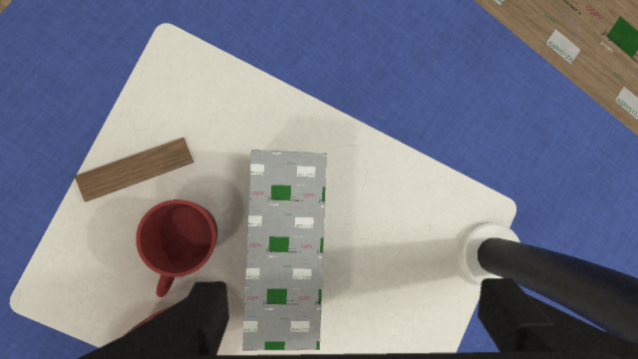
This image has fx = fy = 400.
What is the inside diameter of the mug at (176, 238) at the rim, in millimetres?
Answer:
79
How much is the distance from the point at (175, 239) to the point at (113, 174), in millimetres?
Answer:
115
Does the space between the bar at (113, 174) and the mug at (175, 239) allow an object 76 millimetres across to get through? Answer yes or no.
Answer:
No.
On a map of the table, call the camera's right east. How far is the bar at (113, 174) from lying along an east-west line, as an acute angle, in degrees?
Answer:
21
